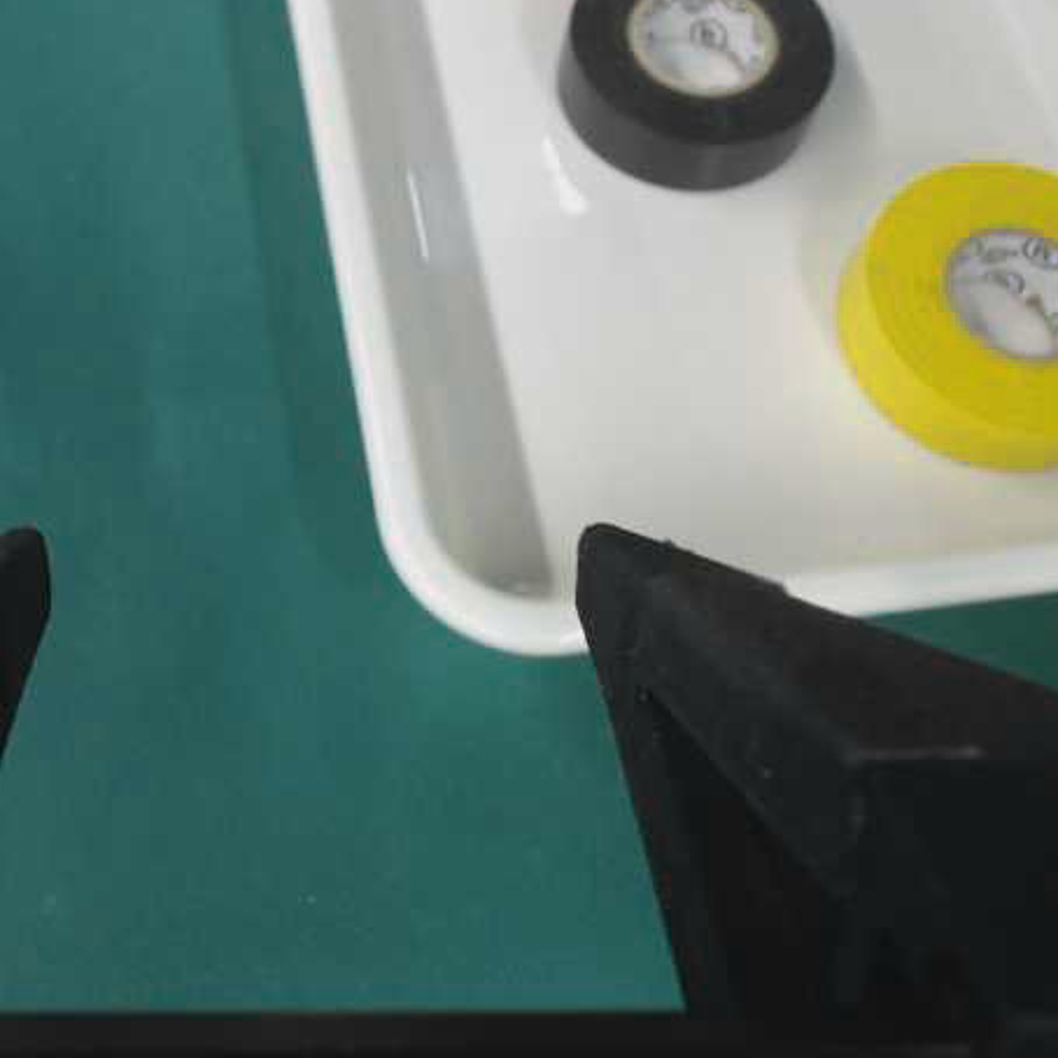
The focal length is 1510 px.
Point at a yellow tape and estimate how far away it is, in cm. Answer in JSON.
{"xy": [991, 406], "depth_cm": 33.8}
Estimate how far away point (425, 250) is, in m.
0.368
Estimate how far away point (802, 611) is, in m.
0.122
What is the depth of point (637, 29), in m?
0.376
